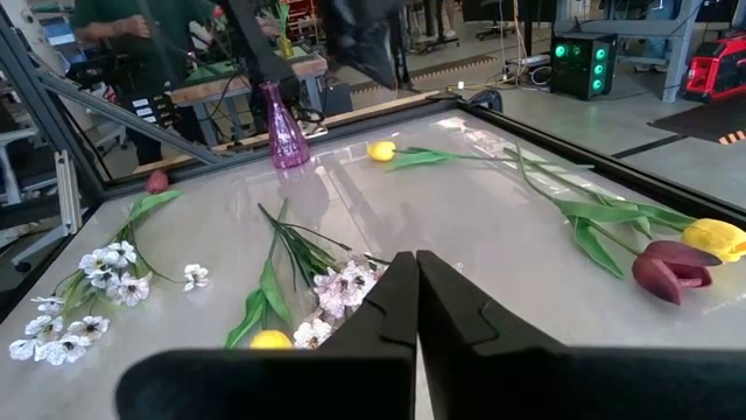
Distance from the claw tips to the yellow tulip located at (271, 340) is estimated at 20.4 cm.
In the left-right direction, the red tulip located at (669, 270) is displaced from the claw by 20.6 cm right.
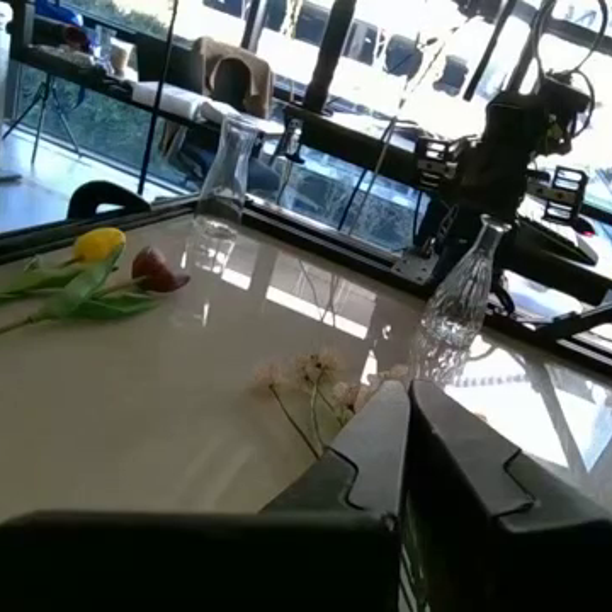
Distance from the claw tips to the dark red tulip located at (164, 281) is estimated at 42.3 cm.
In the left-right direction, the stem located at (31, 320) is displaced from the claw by 24.1 cm left.
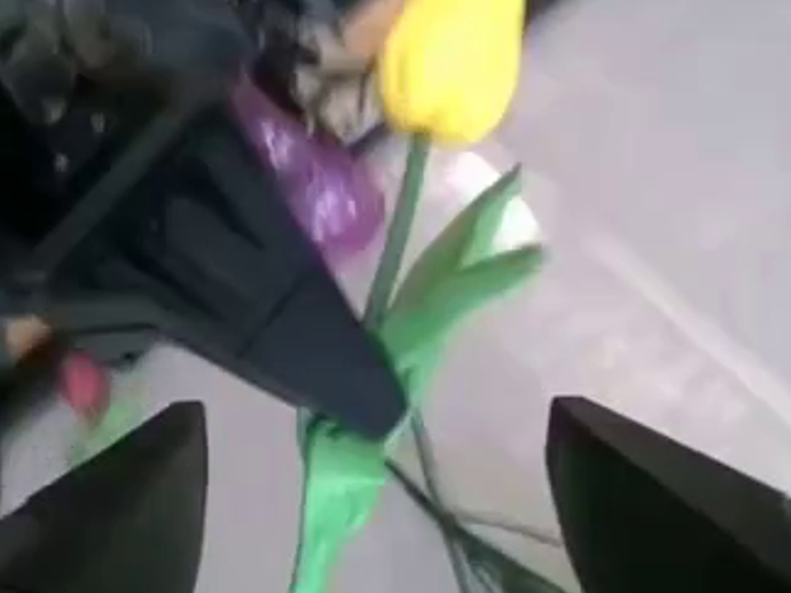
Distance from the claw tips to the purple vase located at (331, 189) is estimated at 42.0 cm.
